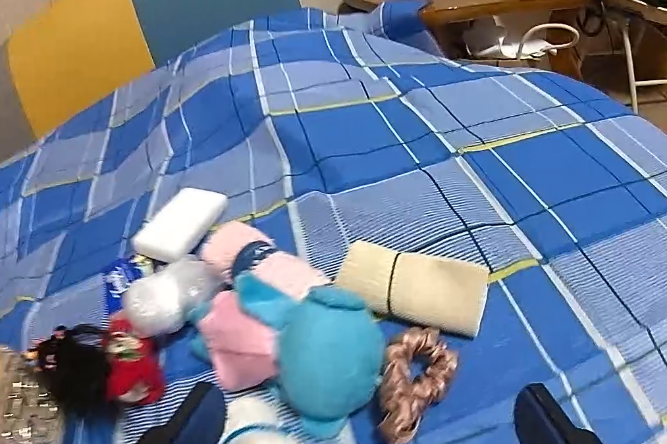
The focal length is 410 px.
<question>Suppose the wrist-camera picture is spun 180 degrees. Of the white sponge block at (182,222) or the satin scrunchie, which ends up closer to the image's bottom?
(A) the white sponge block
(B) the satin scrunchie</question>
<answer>A</answer>
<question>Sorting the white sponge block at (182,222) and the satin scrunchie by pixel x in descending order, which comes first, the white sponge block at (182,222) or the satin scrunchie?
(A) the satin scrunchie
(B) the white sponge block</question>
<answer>A</answer>
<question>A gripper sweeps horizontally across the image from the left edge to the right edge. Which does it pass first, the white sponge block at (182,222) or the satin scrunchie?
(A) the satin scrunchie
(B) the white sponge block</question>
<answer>B</answer>
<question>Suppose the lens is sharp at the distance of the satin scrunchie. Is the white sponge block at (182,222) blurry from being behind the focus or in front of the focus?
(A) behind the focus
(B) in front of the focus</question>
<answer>A</answer>
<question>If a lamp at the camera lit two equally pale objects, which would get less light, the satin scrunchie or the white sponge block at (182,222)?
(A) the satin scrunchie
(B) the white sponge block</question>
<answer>B</answer>
